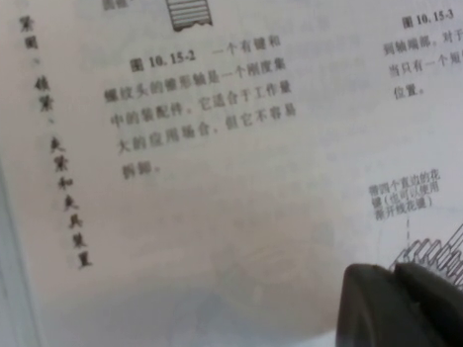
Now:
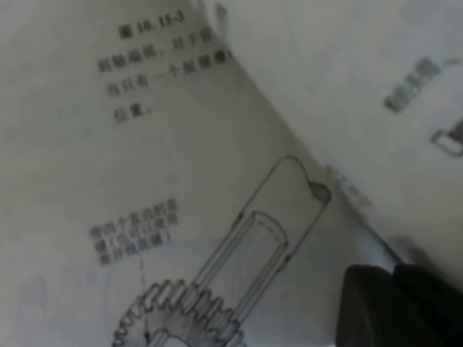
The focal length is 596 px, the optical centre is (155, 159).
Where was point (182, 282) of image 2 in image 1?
[439, 242]
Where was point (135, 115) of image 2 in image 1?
[410, 94]
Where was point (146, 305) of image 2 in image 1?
[410, 258]
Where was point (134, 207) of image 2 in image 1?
[404, 172]
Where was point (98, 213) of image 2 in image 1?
[376, 174]
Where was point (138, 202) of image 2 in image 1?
[408, 169]
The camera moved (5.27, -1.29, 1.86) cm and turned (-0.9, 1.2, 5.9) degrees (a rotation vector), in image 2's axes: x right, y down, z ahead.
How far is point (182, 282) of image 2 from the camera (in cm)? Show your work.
Same point in image 1: (439, 242)
Lens distortion: small
Without the rotation = (439, 242) rotated by (0.9, -1.2, -5.9) degrees = (430, 203)
Disparity in x = 430 - 182 = 248 px
Pixels from centre = 430 - 155 = 275 px
Depth = (focal length * move right - pixels from centre * move ahead) / disparity = (596 * 5.27 - 275 * 1.86) / 248 = (3140.92 - 511.5) / 248 = 2629.42 / 248 = 10.6 cm
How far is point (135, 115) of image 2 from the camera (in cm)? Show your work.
Same point in image 1: (410, 94)
Lens distortion: small
Without the rotation = (410, 94) rotated by (0.9, -1.2, -5.9) degrees = (387, 60)
Disparity in x = 387 - 135 = 252 px
Pixels from centre = 387 - 155 = 232 px
Depth = (focal length * move right - pixels from centre * move ahead) / disparity = (596 * 5.27 - 232 * 1.86) / 252 = (3140.92 - 431.52) / 252 = 2709.4 / 252 = 10.8 cm
